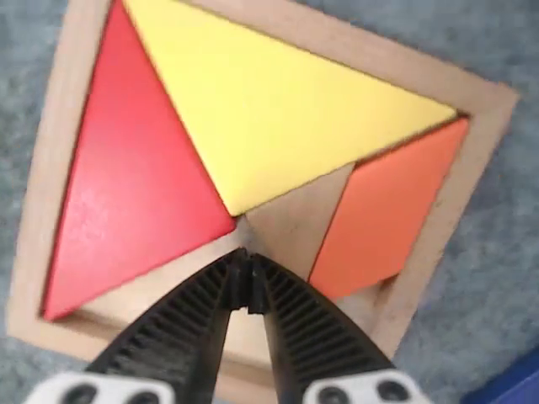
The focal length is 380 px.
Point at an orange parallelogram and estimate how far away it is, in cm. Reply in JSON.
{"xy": [387, 211], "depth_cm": 11.2}
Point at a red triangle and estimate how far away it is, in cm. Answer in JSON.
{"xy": [127, 194], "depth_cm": 11.2}
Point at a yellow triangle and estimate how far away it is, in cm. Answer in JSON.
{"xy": [269, 118], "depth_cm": 10.7}
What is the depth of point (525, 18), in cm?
10.8
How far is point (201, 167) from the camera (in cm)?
11.0
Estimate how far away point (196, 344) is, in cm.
8.8
